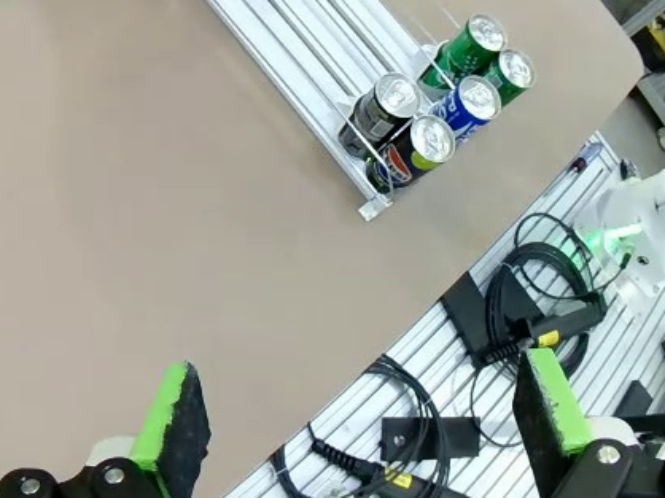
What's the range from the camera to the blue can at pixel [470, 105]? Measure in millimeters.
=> around 576 millimeters
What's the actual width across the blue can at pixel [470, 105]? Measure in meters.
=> around 0.064 meters
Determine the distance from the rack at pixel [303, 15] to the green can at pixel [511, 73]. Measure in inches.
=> around 10.7 inches
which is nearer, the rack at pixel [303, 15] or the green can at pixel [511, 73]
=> the green can
